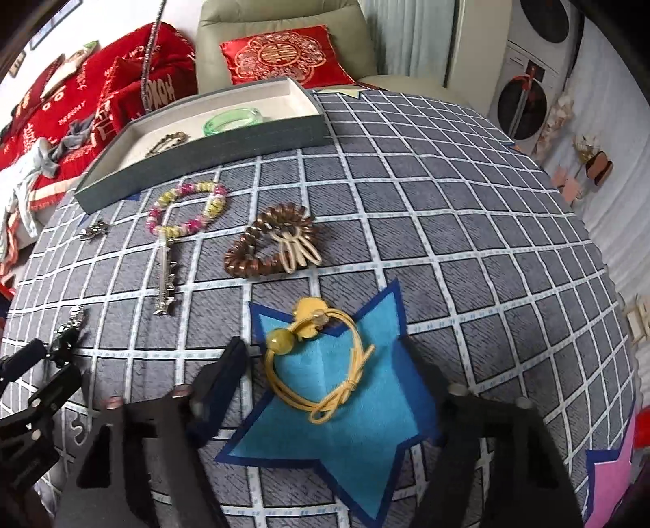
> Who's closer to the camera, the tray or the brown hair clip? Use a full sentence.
Between the tray and the brown hair clip, the lens is nearest to the brown hair clip.
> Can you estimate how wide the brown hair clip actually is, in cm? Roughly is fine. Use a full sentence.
The span of the brown hair clip from edge to edge is 5 cm.
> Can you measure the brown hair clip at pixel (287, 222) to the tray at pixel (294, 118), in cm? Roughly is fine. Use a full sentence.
Taking depth into account, the brown hair clip at pixel (287, 222) and the tray at pixel (294, 118) are 12 cm apart.
